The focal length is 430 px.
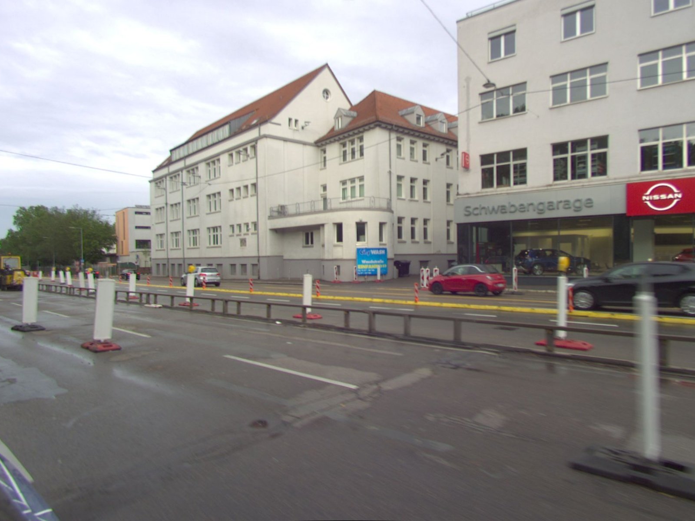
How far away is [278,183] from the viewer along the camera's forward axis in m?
42.2

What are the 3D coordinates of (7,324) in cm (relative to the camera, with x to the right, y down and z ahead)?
(-898, 164, 1152)

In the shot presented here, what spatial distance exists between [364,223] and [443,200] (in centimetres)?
1264

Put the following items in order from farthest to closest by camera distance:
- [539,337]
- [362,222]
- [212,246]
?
[212,246]
[362,222]
[539,337]

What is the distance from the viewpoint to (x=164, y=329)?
1027 cm

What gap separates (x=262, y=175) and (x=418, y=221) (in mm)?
15640

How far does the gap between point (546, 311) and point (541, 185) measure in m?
15.2

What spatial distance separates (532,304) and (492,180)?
20129mm

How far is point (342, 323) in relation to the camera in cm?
1107

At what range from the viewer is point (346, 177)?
137 ft

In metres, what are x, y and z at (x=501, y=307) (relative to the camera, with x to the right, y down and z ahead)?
(4.67, 1.38, 13.07)

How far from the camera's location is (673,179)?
2115cm

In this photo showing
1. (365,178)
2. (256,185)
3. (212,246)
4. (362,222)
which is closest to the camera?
(362,222)

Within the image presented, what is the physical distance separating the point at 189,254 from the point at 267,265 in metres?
18.0

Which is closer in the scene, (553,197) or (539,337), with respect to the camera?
(539,337)

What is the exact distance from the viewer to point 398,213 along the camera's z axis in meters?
40.1

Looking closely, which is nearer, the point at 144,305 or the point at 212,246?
the point at 144,305

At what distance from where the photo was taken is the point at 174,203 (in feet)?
191

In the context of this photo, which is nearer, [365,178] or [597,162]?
[597,162]

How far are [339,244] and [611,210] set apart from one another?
758 inches

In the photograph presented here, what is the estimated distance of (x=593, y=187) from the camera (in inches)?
921

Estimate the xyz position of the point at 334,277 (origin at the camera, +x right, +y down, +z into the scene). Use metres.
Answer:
(-1.11, 1.38, 35.57)

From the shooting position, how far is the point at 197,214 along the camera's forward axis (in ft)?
176
